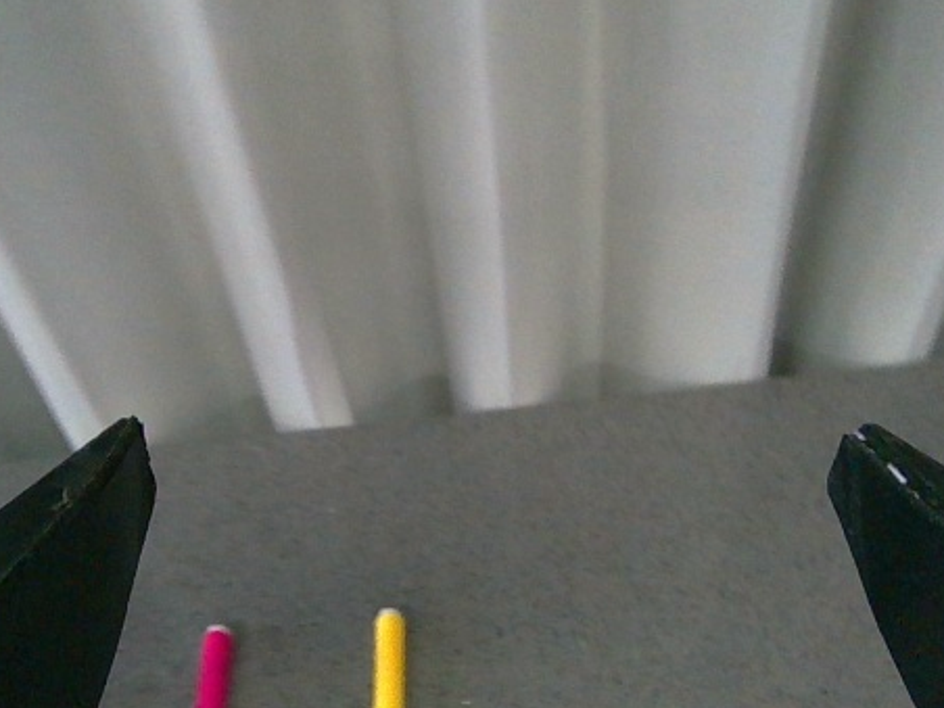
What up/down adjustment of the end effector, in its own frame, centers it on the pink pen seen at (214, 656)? 36.6 cm down
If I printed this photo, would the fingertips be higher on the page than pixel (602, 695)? yes
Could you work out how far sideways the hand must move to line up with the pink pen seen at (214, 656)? 12.0 cm to the left
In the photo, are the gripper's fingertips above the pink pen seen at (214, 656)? yes
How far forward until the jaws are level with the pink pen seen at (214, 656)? 22.2 cm
